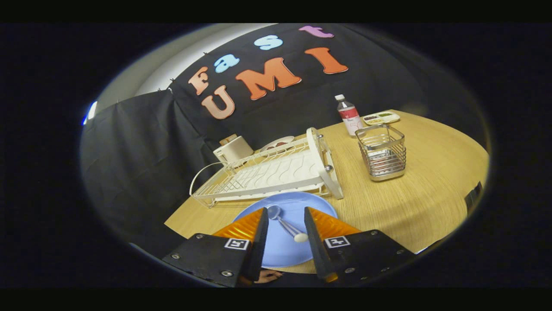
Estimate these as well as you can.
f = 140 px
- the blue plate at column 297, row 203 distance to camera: 287 millimeters
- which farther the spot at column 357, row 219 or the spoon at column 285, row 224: The spoon at column 285, row 224
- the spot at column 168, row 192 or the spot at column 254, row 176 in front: The spot at column 254, row 176
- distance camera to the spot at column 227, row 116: 897 millimeters
